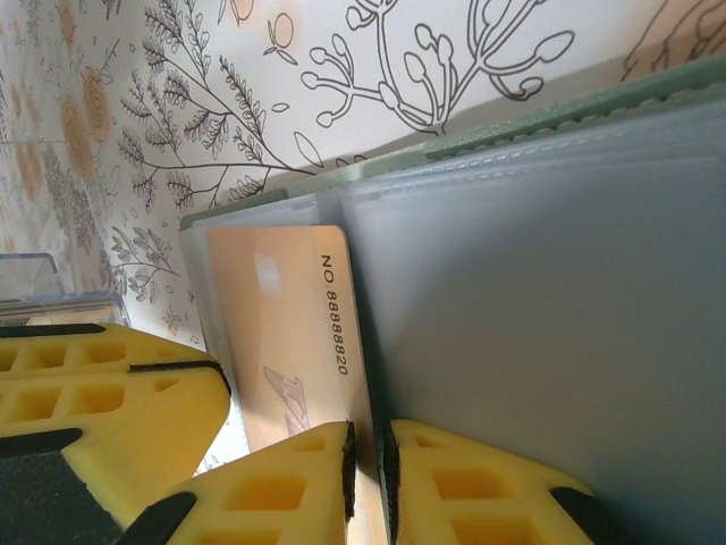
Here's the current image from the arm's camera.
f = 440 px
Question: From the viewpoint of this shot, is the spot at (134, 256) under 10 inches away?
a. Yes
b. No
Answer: a. Yes

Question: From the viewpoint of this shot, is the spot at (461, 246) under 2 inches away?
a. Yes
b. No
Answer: b. No

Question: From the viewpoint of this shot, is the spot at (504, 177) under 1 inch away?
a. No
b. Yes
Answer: a. No

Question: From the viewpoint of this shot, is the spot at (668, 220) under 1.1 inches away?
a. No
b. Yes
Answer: a. No

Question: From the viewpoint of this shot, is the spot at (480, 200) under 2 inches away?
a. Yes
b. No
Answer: b. No

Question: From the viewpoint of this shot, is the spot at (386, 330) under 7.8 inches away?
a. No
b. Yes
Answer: b. Yes

